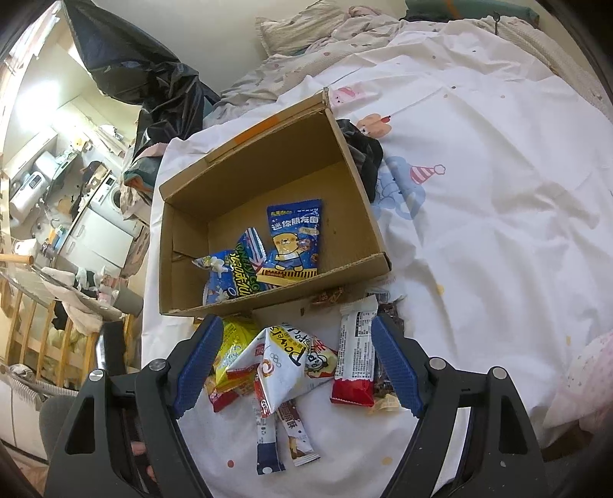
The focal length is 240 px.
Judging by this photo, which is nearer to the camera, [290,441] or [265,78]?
[290,441]

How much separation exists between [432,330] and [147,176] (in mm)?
747

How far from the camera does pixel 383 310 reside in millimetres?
218

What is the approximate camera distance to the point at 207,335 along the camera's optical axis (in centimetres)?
9.5

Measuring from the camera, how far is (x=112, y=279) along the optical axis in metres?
1.812

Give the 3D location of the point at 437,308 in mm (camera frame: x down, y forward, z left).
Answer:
(51, 194, -135)

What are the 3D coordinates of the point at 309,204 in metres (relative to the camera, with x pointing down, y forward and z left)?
(-0.068, 0.314, -0.017)

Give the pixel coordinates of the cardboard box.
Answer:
(368, 214)

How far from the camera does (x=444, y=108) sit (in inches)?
11.06

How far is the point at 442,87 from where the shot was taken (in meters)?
0.301

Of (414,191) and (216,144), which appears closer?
(414,191)

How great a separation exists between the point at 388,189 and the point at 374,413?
10.77 inches

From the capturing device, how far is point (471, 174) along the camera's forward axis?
0.226 meters

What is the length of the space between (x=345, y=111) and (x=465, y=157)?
312 mm

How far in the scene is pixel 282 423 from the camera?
19.3cm

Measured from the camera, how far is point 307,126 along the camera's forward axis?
0.252m

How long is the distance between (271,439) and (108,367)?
19.0cm

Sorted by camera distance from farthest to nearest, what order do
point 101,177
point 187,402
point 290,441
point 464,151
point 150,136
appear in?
point 101,177 → point 150,136 → point 464,151 → point 290,441 → point 187,402
